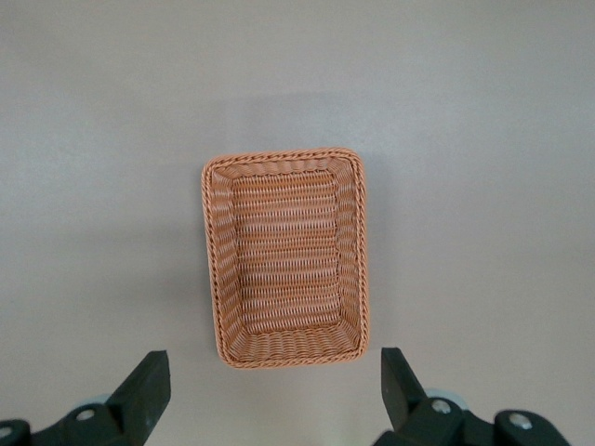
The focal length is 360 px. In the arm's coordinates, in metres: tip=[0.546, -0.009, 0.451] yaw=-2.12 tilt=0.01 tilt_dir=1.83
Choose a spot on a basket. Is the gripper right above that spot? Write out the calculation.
Basket: at (285, 211)
Spot straight below the gripper: (292, 228)
Error right in the picture ≈ -0.011 m
Error up in the picture ≈ 0.027 m
Picture right, in the arm's axes = (cos(yaw), sin(yaw)) = (cos(-2.12), sin(-2.12)) = (-0.522, -0.853)
Picture up, in the arm's axes = (-sin(yaw), cos(yaw)) = (0.853, -0.522)
Move = error right * picture right + error up * picture up = -0.011 * (-0.522, -0.853) + 0.027 * (0.853, -0.522) = (0.029, -0.005) m
New position = tip + move = (0.546, -0.009) + (0.029, -0.005) = (0.575, -0.014) m
Length of the move = sqrt(0.029^2 + (-0.005)^2) = 0.029 m
Lined up (within 0.02 m)? 0.029 >= 0.02, so no
